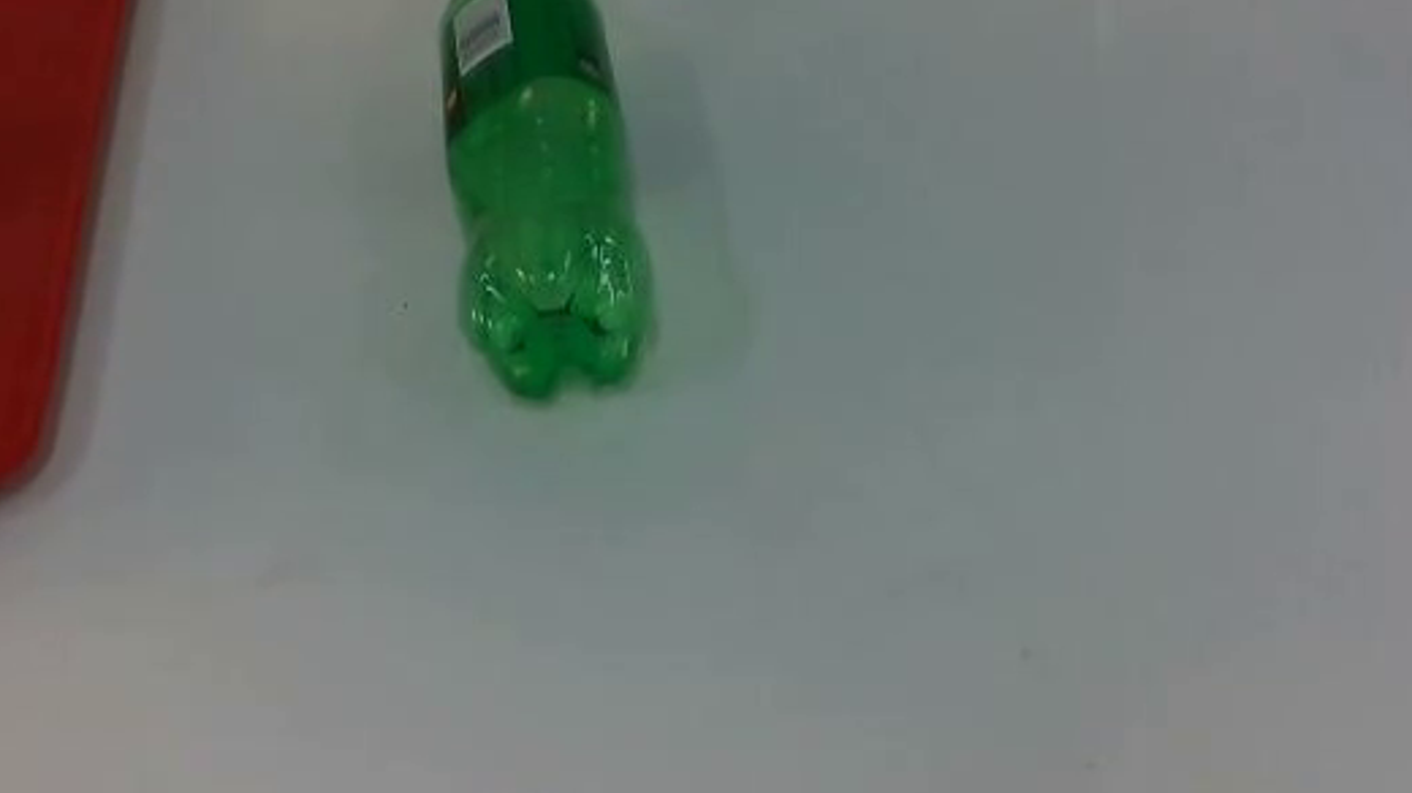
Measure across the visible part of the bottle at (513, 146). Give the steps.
Actual size ~ 6.1 cm
Edge pixels: (446, 153), (622, 135)
Size in the image = sqrt((622 - 446)**2 + (153 - 135)**2) = 177 px
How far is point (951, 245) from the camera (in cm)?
56.8
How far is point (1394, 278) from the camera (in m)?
0.539
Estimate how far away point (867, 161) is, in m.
0.601
